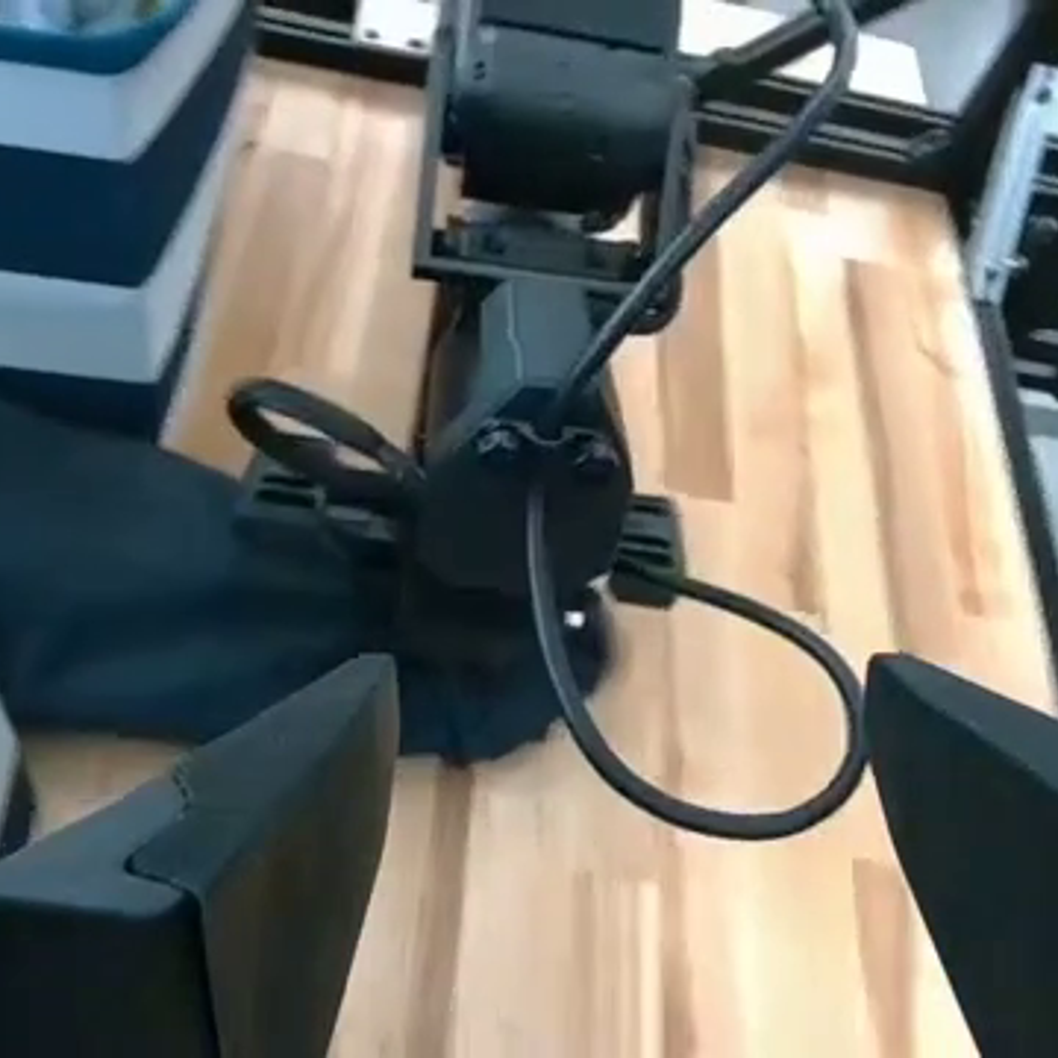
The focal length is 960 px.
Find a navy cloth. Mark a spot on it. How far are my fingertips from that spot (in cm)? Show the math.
Where the fingertips would meet: pixel (642, 703), depth ~ 11.0 cm
Navy cloth: pixel (166, 621), depth ~ 38.1 cm
Ahead = object depth - fingertip depth = 38.1 - 11.0 = 27.1 cm
Right of the fingertips ~ -16.6 cm
Down from the fingertips ~ 1.5 cm
Total distance = sqrt(ahead**2 + right**2 + down**2) = sqrt(27.1**2 + (-16.6)**2 + 1.5**2) = 31.8 cm
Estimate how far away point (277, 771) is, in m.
0.08
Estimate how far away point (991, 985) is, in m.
0.08
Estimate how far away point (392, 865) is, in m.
0.41
